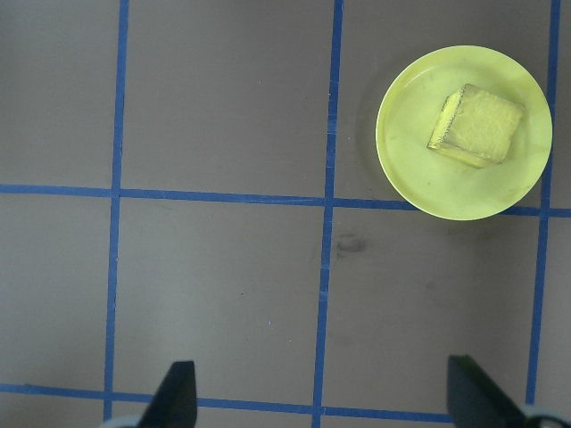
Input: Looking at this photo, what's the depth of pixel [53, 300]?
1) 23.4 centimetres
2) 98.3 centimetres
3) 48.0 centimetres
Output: 3)
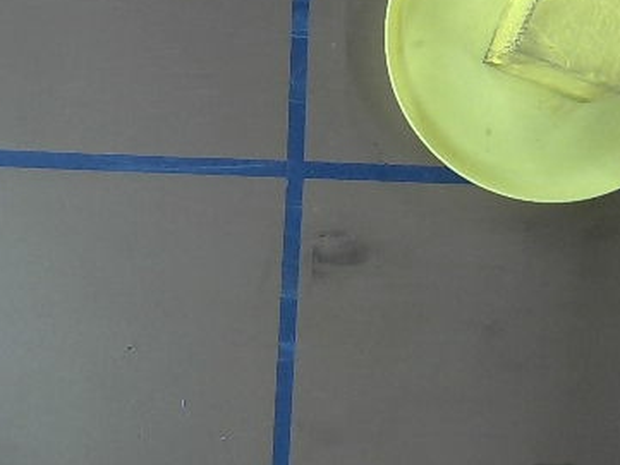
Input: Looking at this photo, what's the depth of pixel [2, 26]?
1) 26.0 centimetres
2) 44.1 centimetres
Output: 2)
